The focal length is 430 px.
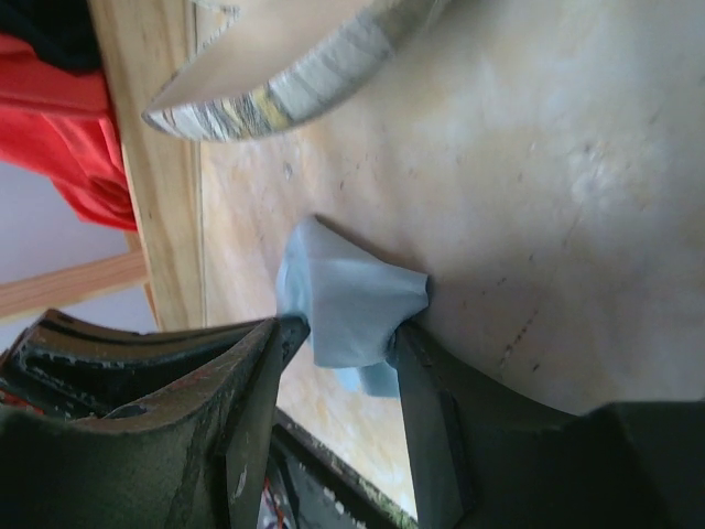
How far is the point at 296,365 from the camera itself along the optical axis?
0.900 ft

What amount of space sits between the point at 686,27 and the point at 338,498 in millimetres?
295

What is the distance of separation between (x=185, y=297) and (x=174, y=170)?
0.180 m

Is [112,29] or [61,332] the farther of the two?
[112,29]

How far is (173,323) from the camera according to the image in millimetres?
493

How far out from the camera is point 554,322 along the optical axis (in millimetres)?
99

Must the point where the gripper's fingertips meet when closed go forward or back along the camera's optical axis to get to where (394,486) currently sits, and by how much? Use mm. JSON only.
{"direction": "forward", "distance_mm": 52}

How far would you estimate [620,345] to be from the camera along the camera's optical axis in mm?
87

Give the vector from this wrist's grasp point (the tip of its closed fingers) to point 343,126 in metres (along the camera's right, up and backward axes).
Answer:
(0.000, 0.069, -0.001)

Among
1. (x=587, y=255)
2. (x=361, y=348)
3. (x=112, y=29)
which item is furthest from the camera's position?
(x=112, y=29)

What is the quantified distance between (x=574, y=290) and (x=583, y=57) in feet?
0.150

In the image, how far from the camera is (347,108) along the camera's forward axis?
14.4cm

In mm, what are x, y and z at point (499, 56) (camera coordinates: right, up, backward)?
(31, 45, -91)

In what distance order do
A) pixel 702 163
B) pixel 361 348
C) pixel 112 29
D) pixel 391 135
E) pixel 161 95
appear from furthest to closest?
pixel 112 29 > pixel 161 95 > pixel 361 348 > pixel 391 135 > pixel 702 163

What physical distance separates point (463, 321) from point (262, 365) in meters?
0.058

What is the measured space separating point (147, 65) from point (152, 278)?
218 mm

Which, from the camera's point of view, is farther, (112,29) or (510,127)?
(112,29)

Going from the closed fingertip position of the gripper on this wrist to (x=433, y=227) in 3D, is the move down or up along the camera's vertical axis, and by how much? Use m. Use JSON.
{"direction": "up", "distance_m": 0.032}

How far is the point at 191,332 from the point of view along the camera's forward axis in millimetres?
213

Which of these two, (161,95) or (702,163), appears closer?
(702,163)

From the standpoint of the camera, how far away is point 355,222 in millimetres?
161

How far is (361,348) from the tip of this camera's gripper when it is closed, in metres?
0.014

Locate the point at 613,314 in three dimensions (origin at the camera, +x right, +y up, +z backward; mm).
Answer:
(52, -9, -86)

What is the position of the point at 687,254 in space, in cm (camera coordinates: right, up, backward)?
(5.6, 0.2, -7.2)

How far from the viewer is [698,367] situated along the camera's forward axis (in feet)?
0.247

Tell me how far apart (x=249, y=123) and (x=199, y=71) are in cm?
11.7

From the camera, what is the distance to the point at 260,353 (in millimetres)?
110
